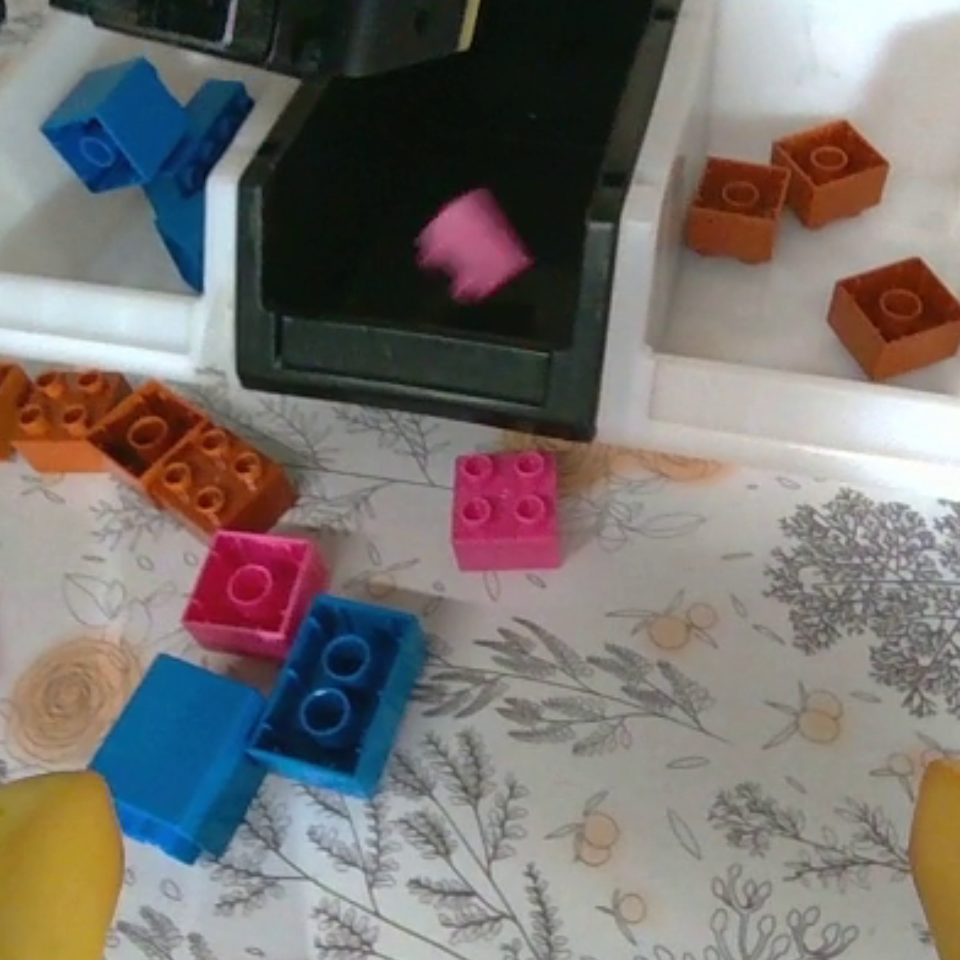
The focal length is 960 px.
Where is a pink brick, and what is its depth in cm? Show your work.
Position in the image: (505, 491)
Opposite edges: (506, 454), (506, 569)
Apparent span = 569 - 454 = 115 px
True span ≈ 3.5 cm
Depth = focal length · true span / apparent span = 960 · 3.5 / 115 = 29.2 cm
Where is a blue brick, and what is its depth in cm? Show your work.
Position in the image: (358, 655)
Opposite edges: (309, 783), (375, 606)
Apparent span = √((375 - 309)² + (783 - 606)²) = 189 px
True span ≈ 5.0 cm
Depth = focal length · true span / apparent span = 960 · 5.0 / 189 = 25.4 cm
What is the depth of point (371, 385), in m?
0.305
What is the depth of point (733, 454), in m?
0.281
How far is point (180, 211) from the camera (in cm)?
36.2
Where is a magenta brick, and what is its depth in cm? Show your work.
Position in the image: (255, 588)
Opposite edges: (233, 653), (279, 537)
Apparent span = √((279 - 233)² + (653 - 537)²) = 125 px
True span ≈ 3.6 cm
Depth = focal length · true span / apparent span = 960 · 3.6 / 125 = 27.6 cm
